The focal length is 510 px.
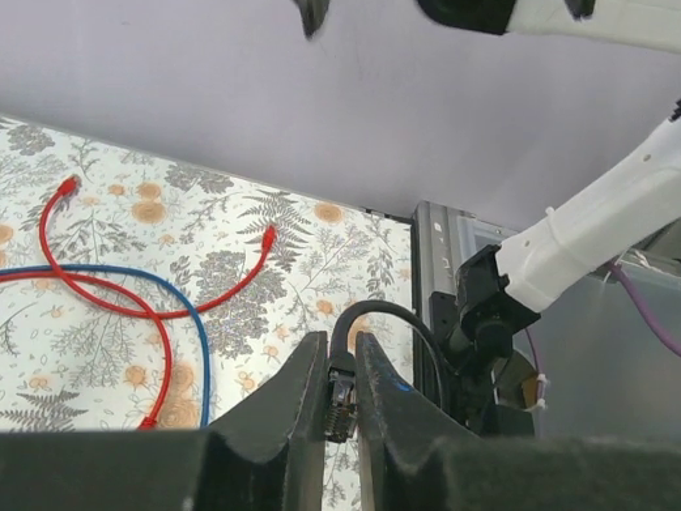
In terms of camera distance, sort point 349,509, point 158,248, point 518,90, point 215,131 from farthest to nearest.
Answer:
point 215,131
point 518,90
point 158,248
point 349,509

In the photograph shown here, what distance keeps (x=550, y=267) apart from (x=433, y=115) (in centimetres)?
32.0

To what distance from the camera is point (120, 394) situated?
0.464m

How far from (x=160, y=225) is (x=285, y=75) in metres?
0.249

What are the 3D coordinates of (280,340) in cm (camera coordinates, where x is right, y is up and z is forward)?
(-6.5, -9.2, 55.4)

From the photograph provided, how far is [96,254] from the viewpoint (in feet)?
1.875

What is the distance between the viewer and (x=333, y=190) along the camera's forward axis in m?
0.780

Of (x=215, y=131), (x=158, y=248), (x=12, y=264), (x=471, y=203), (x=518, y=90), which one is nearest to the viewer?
(x=12, y=264)

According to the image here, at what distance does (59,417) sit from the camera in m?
0.434

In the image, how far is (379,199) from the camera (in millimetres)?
794

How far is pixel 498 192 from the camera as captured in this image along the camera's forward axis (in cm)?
78.1

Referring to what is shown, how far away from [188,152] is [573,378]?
0.609 meters

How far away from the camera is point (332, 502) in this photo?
0.443 m

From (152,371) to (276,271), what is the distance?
0.641 ft

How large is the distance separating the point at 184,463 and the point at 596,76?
2.414ft

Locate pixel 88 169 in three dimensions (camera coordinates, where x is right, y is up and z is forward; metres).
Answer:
(-0.325, 0.111, 0.665)

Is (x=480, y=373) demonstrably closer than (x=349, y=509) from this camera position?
No

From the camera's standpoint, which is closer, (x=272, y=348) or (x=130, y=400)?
(x=130, y=400)

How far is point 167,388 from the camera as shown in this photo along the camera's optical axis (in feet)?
1.572

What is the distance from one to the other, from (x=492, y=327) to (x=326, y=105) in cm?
37.4

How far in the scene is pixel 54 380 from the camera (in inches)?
17.96

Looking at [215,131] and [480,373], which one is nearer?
[480,373]

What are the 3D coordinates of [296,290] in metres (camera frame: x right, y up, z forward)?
(-0.053, -0.042, 0.611)
